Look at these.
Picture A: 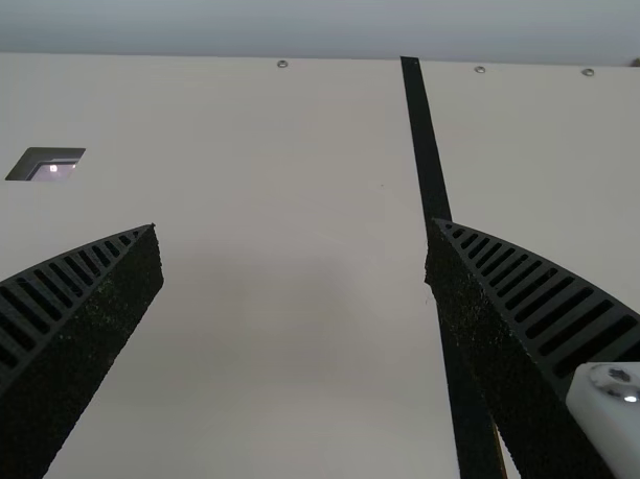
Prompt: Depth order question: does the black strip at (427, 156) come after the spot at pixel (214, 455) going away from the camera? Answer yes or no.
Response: Yes.

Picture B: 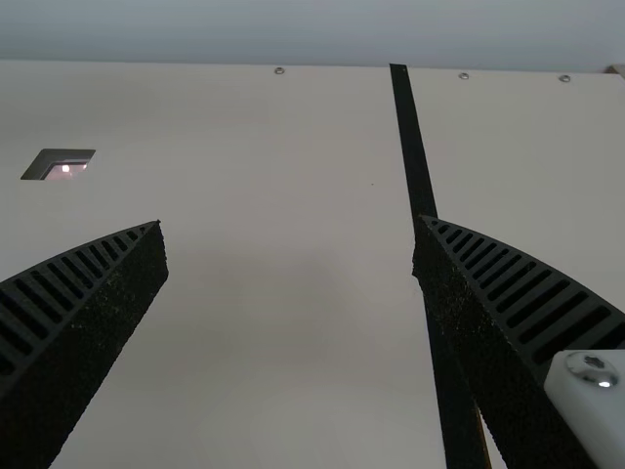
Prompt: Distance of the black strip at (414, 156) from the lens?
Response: Approximately 42.8 centimetres.

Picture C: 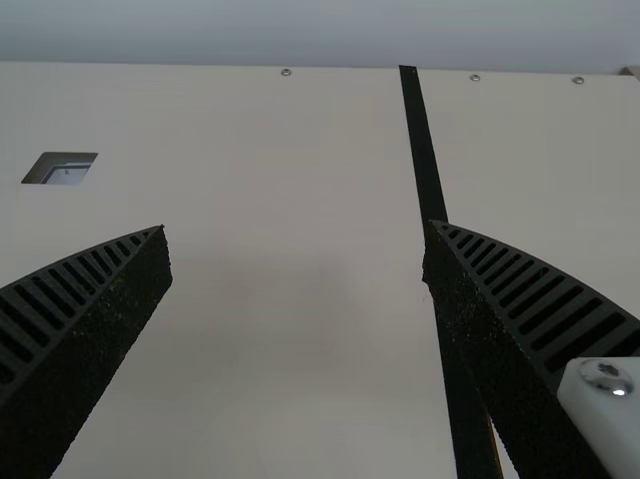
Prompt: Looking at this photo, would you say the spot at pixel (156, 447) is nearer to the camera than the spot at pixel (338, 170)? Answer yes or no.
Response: Yes.

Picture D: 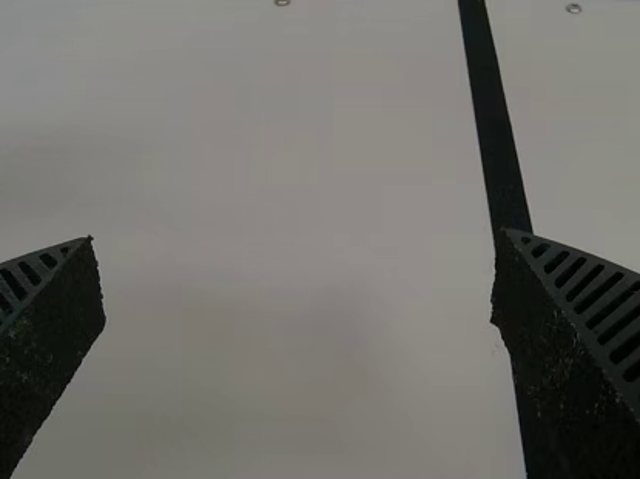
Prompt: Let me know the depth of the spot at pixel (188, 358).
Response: Approximately 31.7 centimetres.

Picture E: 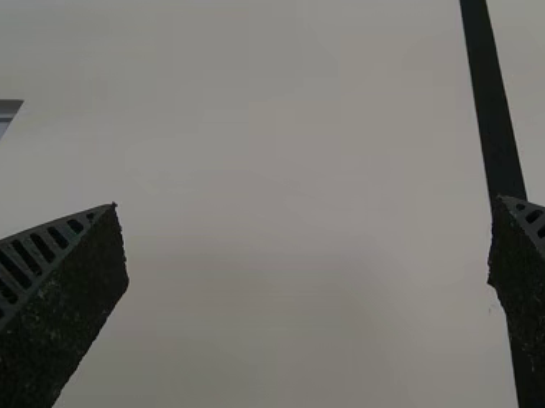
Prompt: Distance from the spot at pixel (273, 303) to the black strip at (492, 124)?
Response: Approximately 21.4 centimetres.

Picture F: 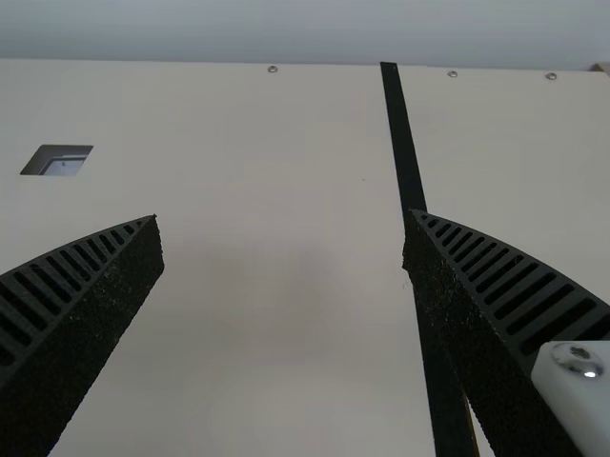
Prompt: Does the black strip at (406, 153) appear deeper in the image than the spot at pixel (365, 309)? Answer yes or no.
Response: Yes.

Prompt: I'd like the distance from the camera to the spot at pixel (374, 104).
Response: Approximately 48.4 centimetres.

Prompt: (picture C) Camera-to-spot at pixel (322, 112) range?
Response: Approximately 48.0 centimetres.

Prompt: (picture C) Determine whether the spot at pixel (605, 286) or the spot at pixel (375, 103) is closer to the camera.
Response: The spot at pixel (605, 286).

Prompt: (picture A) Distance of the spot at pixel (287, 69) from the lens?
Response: Approximately 52.8 centimetres.

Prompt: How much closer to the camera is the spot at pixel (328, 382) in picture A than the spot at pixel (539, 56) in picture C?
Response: 29.2 centimetres.

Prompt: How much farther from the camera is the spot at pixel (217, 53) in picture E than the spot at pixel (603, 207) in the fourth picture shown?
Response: 9.8 centimetres.

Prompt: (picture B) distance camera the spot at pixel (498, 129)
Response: Approximately 46.2 centimetres.

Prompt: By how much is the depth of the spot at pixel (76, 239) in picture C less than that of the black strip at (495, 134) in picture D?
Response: 7.2 centimetres.

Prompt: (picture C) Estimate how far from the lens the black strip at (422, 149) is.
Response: Approximately 43.9 centimetres.

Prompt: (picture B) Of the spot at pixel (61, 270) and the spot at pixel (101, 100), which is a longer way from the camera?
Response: The spot at pixel (101, 100).

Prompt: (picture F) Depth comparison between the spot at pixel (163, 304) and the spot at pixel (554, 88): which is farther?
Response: The spot at pixel (554, 88).

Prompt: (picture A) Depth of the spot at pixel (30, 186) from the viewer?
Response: Approximately 39.3 centimetres.

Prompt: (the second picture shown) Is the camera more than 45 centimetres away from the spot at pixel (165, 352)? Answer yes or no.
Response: No.

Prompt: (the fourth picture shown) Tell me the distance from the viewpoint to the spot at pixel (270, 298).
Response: Approximately 34.1 centimetres.

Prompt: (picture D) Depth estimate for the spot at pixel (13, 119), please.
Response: Approximately 44.4 centimetres.

